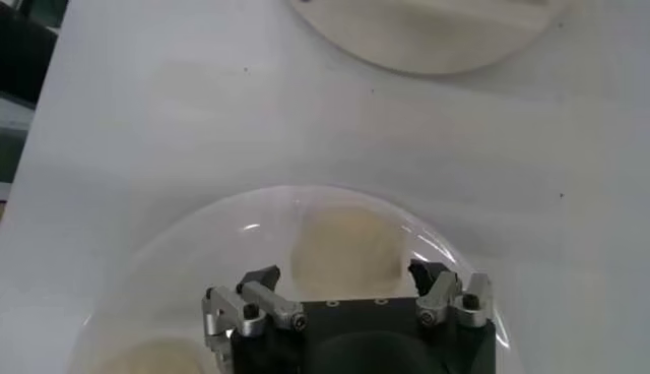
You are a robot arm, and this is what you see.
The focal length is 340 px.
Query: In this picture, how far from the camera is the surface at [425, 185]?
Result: 29 centimetres
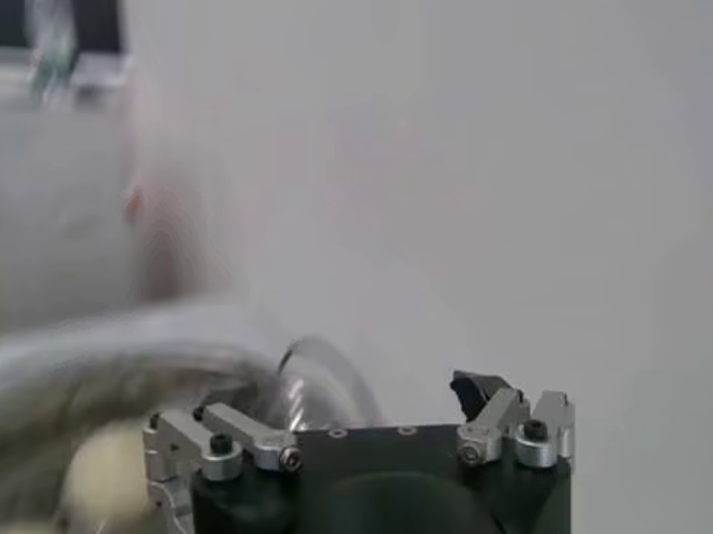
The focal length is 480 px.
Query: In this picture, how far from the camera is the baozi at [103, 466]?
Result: 36 centimetres
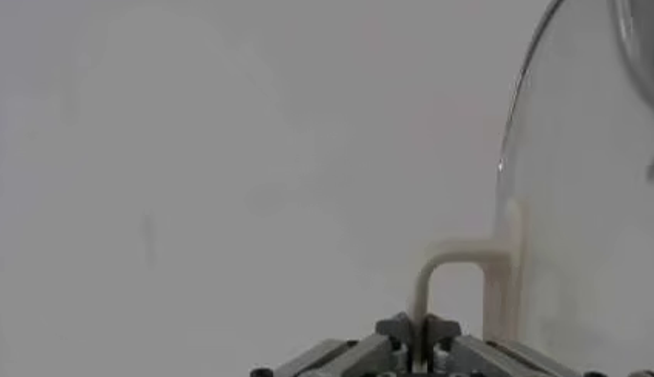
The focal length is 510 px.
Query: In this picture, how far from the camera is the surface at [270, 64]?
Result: 50 centimetres
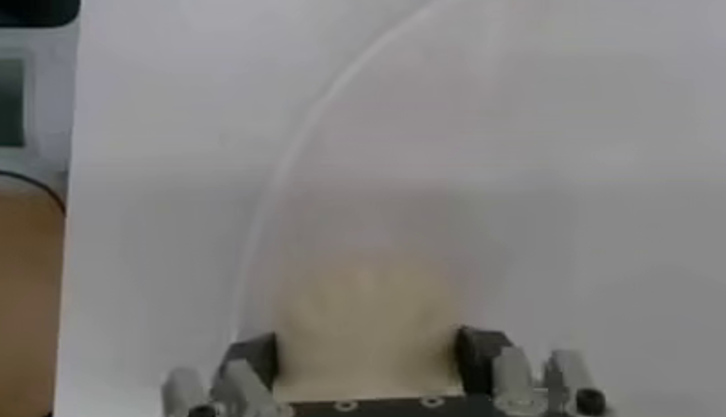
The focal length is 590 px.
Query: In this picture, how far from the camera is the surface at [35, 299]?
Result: 102 centimetres
